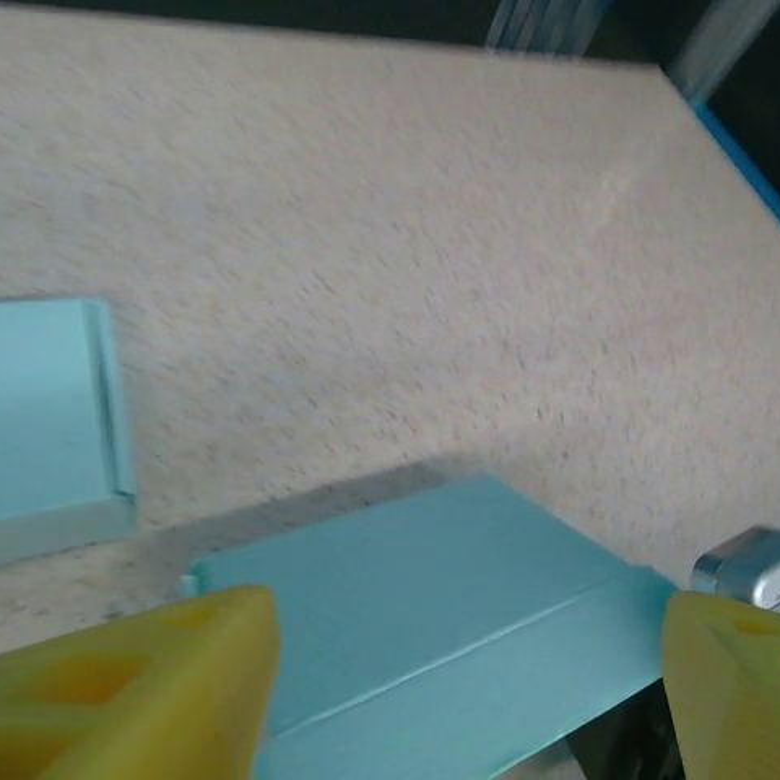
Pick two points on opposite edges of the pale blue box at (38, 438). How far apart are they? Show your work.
Real span ≈ 11.1 cm
Edge pixels: (38, 301), (38, 554)
Span in the image = 554 − 301 = 253 px
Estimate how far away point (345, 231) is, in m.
0.428
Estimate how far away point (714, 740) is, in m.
0.075
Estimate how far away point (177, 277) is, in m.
0.363
